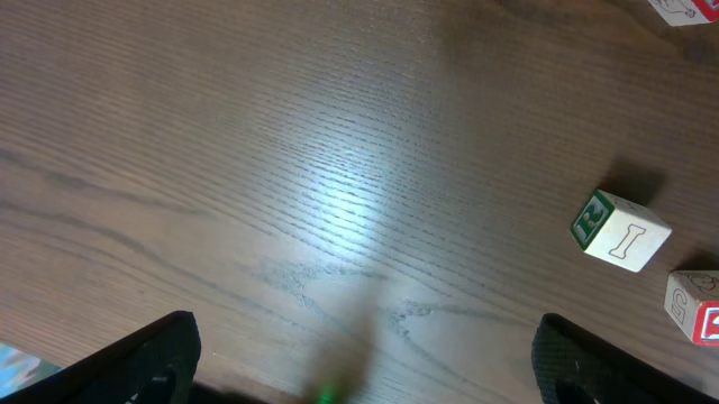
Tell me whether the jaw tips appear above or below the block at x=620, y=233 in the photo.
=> Below.
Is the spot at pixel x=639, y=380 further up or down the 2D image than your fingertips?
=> Down.
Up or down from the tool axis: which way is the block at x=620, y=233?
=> Down.
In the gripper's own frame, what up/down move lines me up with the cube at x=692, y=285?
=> Down by 62 mm.
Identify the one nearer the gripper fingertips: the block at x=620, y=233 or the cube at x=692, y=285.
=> The block.
